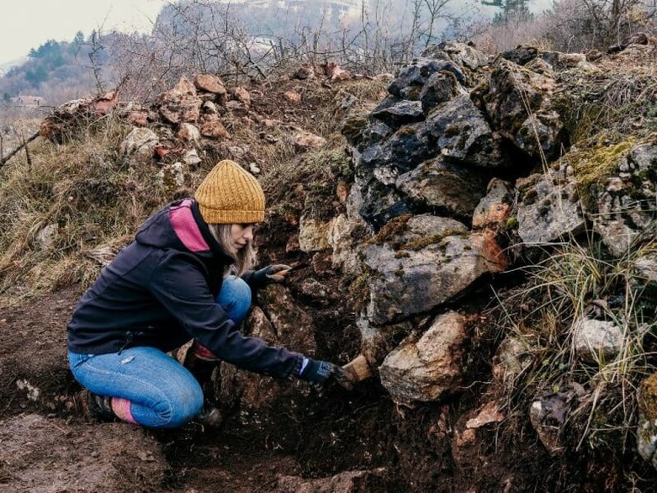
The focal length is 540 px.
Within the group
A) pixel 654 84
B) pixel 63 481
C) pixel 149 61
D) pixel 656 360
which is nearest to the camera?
pixel 656 360

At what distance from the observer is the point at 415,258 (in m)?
2.51

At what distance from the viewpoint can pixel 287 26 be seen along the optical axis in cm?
1316

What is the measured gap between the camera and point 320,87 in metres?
6.67

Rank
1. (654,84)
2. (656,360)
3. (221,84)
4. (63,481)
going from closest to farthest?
1. (656,360)
2. (63,481)
3. (654,84)
4. (221,84)

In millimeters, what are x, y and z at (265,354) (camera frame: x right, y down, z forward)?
(-291, 498, 2470)

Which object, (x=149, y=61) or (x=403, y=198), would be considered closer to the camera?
(x=403, y=198)

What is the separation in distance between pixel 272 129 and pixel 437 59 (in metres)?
2.50

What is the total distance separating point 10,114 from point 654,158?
3251cm

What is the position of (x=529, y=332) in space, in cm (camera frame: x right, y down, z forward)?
(81, 35, 218)

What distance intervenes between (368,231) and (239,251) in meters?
0.88

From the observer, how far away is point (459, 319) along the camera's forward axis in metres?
2.40

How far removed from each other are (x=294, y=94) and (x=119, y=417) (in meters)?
4.64

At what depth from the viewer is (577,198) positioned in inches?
89.6

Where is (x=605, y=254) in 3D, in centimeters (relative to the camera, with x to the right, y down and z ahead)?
(110, 3, 215)

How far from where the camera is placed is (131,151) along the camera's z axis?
5.41 meters

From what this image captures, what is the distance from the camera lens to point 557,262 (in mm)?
2199

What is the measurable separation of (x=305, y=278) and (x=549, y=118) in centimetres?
170

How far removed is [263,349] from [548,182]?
1.48 meters

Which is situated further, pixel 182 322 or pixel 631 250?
pixel 182 322

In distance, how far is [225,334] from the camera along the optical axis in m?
2.46

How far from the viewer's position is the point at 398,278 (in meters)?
2.50
